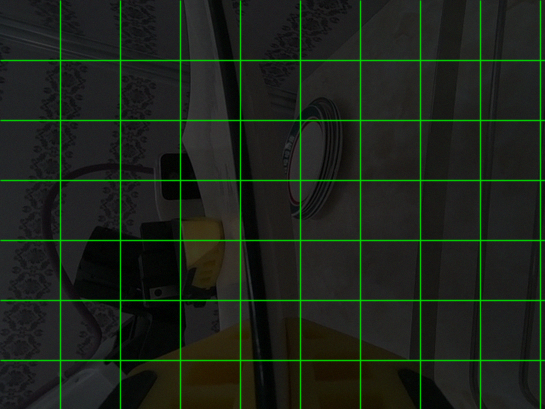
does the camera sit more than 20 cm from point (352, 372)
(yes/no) No.
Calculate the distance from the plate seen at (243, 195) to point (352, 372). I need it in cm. 4.3
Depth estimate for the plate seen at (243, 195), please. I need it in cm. 6.8
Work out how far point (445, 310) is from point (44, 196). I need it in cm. 71.2
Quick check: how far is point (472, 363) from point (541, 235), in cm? 10.8
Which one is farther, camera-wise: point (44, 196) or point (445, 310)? point (44, 196)
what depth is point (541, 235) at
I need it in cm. 21.9
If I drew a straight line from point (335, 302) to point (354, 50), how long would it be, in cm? 37.8
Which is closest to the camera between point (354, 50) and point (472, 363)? point (472, 363)
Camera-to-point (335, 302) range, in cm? 45.7
